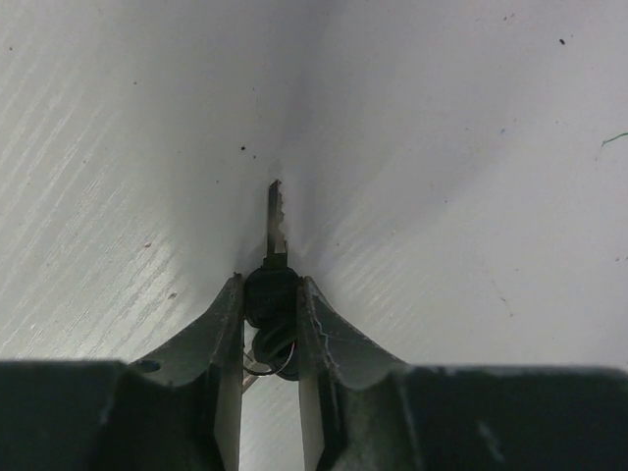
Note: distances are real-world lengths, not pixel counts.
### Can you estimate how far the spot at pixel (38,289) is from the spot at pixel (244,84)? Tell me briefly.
About 9.8 cm apart.

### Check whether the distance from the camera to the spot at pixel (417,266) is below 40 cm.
Yep

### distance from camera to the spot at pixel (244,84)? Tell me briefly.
12.7 cm, roughly.

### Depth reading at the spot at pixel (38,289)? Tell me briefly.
13.7 cm, roughly.

